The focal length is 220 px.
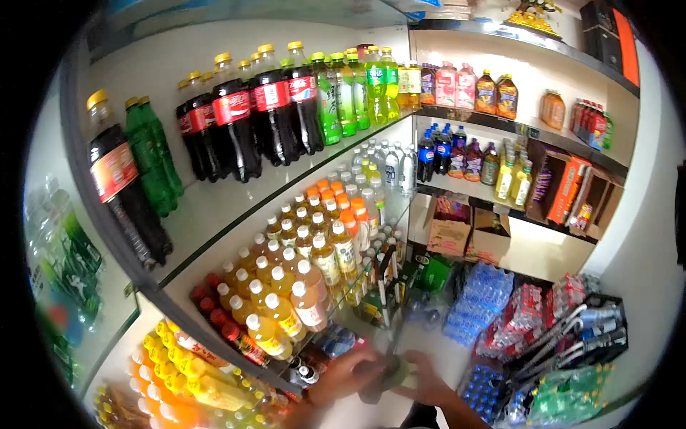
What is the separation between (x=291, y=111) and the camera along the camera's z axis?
365 millimetres

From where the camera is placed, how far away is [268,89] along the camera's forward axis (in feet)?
1.015

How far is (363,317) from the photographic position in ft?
4.679

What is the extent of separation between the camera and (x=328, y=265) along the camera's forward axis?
1.848ft

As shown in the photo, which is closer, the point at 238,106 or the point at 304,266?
the point at 238,106

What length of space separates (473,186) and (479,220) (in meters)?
0.213

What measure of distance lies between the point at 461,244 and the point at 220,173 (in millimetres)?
1272

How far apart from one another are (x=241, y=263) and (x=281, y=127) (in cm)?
40.9

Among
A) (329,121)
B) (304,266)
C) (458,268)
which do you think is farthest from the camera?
(458,268)

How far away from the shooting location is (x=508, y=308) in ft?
3.716

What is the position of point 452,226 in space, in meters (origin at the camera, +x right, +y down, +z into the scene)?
(0.552, 0.066, 1.211)

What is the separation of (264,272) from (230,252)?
0.131 metres

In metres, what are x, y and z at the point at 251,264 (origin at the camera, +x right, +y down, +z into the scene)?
(-0.306, 0.142, 0.562)

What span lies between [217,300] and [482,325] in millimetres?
1514

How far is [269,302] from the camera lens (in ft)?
1.426

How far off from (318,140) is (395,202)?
723 mm

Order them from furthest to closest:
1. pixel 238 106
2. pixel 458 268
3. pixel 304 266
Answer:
pixel 458 268 > pixel 304 266 > pixel 238 106

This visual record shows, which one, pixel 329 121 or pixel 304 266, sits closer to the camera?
pixel 329 121

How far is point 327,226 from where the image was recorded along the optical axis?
0.658m

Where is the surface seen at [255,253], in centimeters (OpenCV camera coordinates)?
(-31.7, 11.5, 60.9)

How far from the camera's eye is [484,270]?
3.623 ft

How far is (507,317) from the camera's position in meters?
1.117

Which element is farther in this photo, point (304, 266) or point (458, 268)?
point (458, 268)
